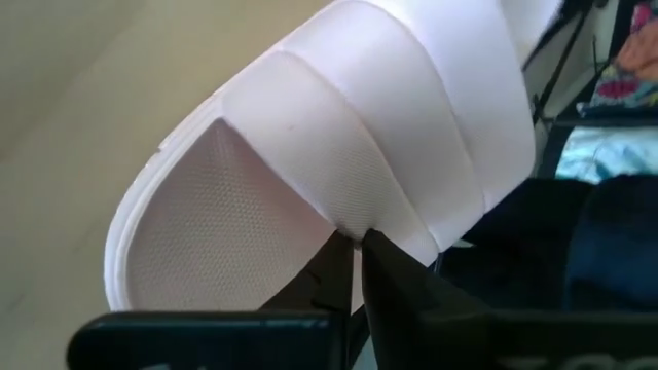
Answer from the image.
Which is the more distant of point (x=139, y=153) and point (x=522, y=137)?

Point (x=522, y=137).

Work out how far point (x=609, y=243) is from the camera's viewpoint.

54.0 centimeters.

As seen in the photo, which lies farther from the camera: point (x=404, y=198) or point (x=594, y=87)?

Point (x=594, y=87).

